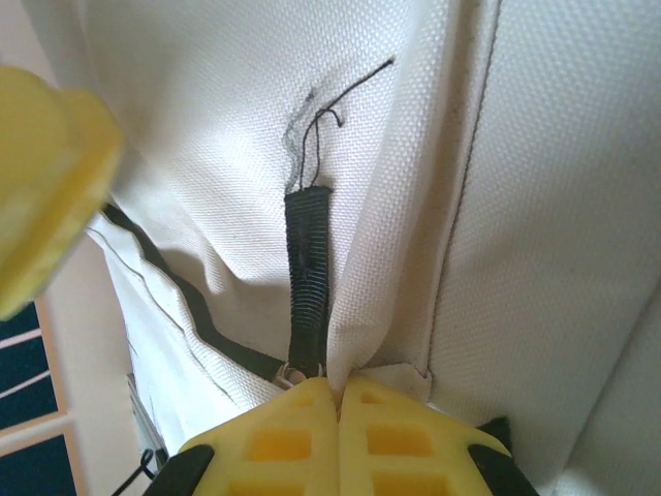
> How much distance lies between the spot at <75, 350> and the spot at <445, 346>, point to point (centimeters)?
75.3 cm
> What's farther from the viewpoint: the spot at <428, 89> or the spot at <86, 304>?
the spot at <86, 304>
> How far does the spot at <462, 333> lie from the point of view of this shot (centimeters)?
8.3 cm
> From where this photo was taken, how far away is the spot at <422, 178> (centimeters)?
7.5 cm
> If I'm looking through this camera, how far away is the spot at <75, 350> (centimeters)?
67.4 cm
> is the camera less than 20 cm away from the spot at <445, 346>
yes
